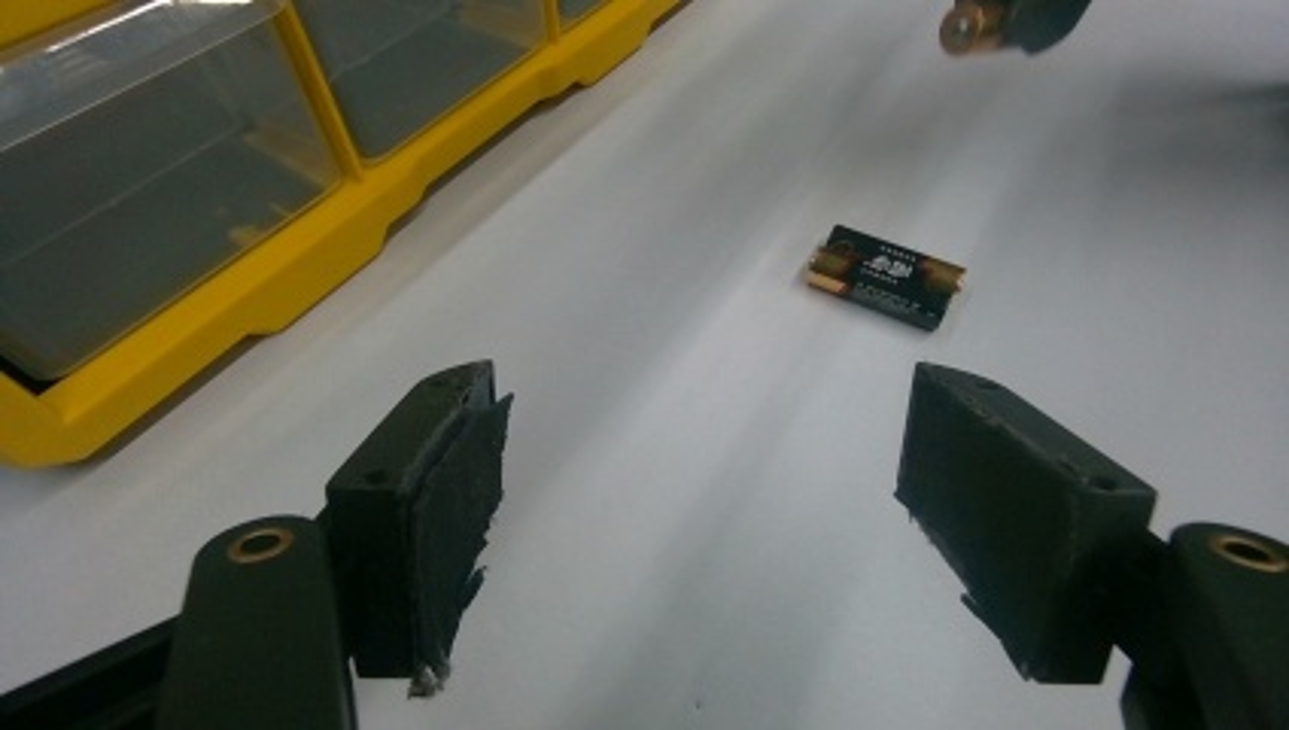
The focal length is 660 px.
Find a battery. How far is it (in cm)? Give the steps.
Position in the image: (864, 269)
Endpoints: (814, 250), (948, 300)
Apparent size = sqrt((948 - 814)^2 + (300 - 250)^2) = 143 px
Physical size ≈ 5.0 cm
Depth = focal length * physical size / apparent size = 660 * 5.0 / 143 = 23.1 cm
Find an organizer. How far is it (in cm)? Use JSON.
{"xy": [229, 132], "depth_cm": 20.5}
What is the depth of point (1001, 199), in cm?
28.1
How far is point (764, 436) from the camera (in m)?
0.213
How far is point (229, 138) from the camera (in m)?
0.206
